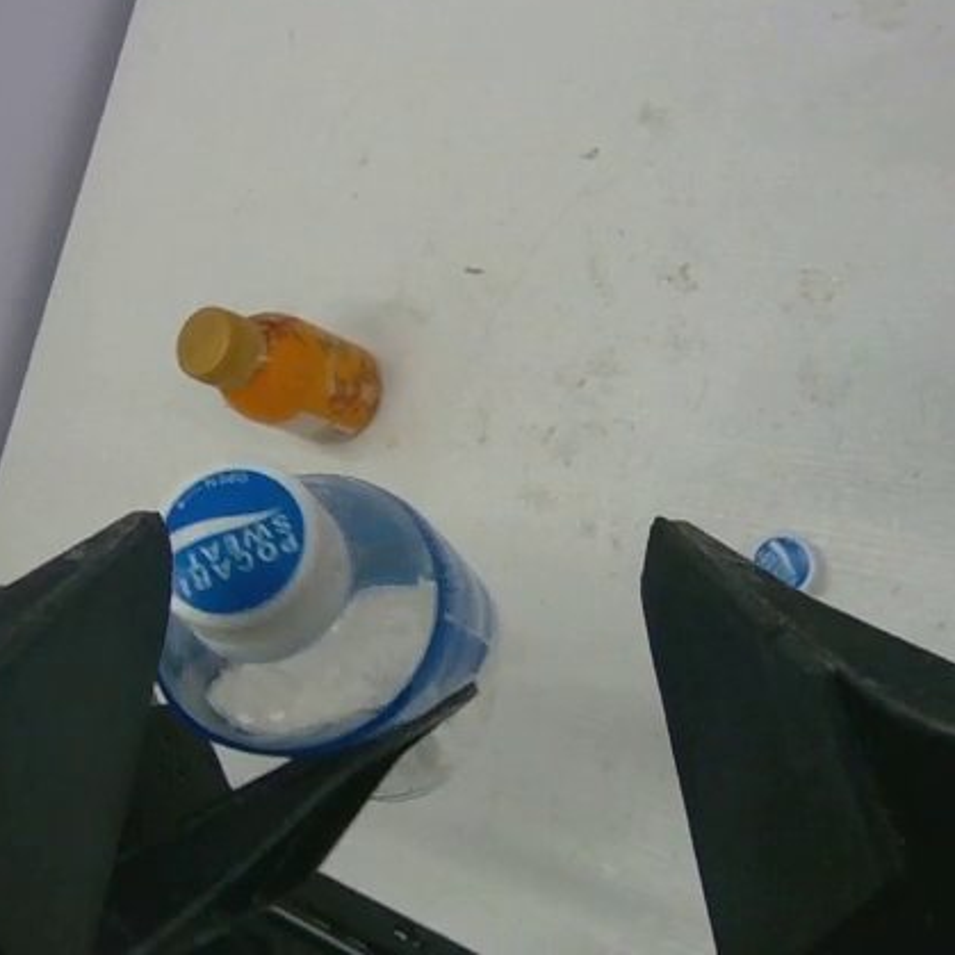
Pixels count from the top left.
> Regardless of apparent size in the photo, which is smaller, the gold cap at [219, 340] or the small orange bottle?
gold cap
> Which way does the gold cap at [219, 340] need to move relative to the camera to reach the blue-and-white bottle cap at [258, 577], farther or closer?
closer
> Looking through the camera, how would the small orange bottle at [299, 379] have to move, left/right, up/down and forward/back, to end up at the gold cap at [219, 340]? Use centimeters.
3.7 to the left; 1.9 up; 3.0 back
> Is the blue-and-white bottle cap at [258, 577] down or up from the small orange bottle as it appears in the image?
down
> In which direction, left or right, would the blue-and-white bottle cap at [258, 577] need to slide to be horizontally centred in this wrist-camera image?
right
